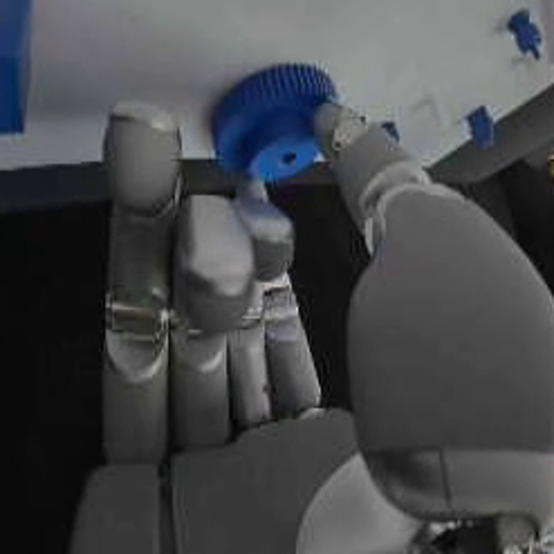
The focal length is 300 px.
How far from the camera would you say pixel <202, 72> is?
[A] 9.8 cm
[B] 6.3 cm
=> [A] 9.8 cm
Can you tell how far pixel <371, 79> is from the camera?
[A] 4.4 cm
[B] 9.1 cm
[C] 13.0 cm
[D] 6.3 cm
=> [C] 13.0 cm
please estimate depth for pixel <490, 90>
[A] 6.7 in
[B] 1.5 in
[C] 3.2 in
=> [A] 6.7 in
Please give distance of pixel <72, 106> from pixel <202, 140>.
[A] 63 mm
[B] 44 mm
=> [A] 63 mm
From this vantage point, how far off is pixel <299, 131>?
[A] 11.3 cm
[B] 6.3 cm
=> [A] 11.3 cm
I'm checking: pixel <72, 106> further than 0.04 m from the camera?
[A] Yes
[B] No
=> [A] Yes
